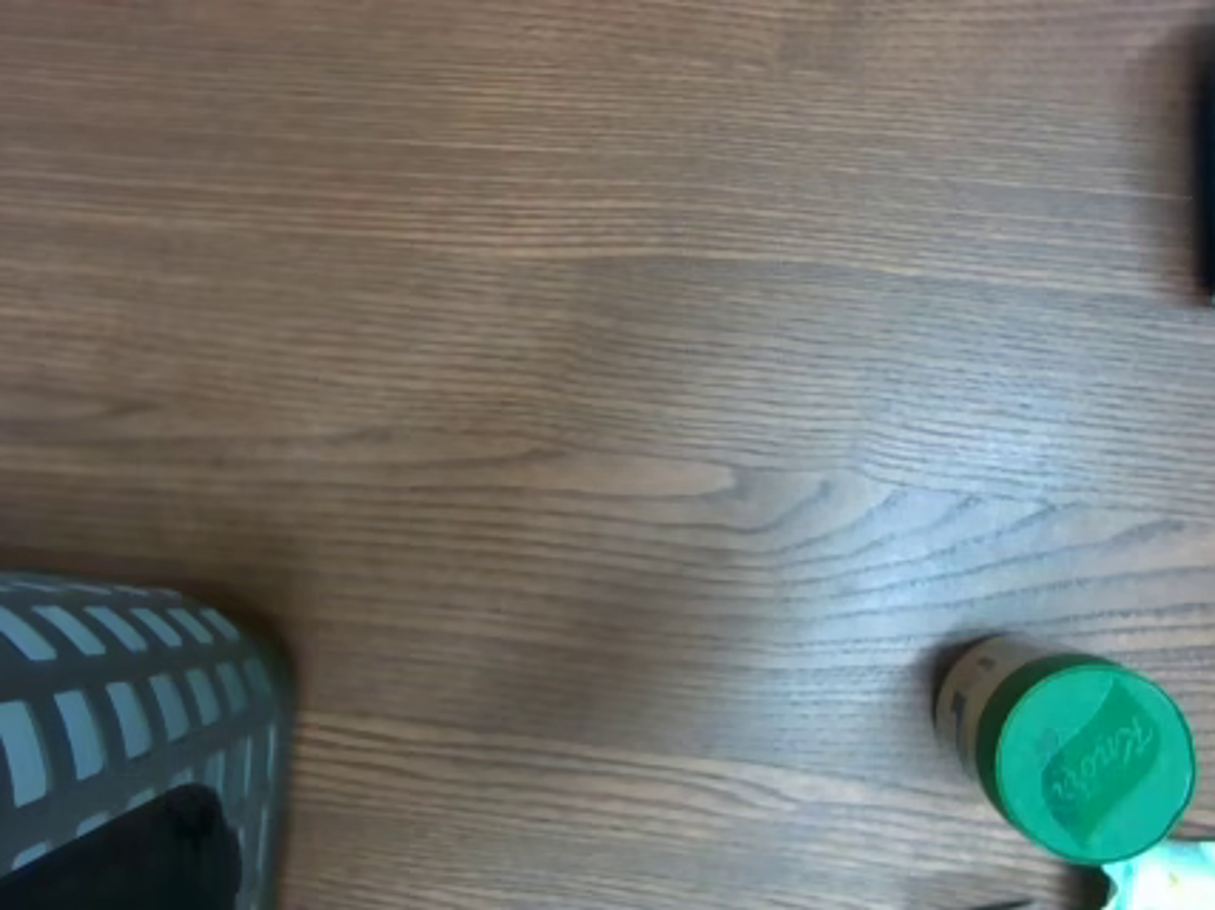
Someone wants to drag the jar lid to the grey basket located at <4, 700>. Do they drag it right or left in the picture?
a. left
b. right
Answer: a. left
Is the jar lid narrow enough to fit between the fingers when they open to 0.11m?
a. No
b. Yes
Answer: b. Yes
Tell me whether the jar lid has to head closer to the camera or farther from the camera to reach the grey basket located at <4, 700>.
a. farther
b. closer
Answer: b. closer
